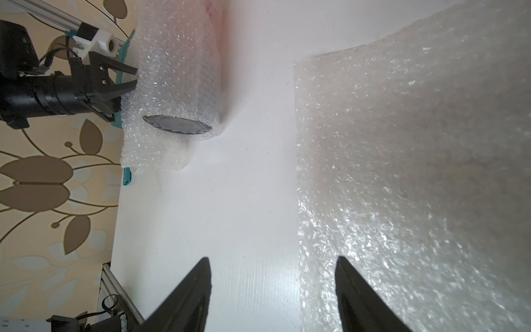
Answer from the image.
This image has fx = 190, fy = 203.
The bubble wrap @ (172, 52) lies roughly 26.4 cm from the fingertips.
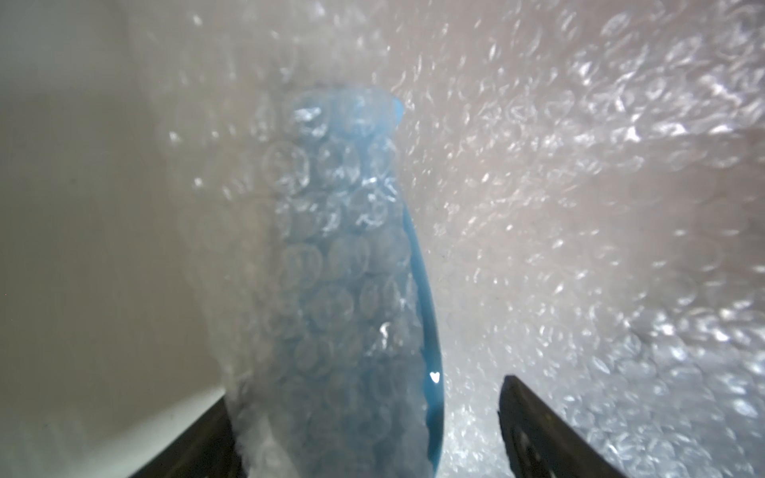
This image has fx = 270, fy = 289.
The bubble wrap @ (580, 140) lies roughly 10.4 cm from the fingertips.
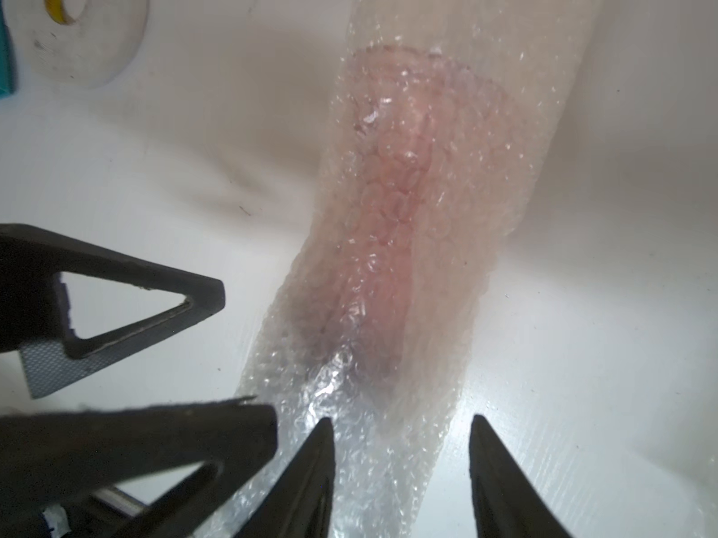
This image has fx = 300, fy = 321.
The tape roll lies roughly 36.7 cm from the fingertips.
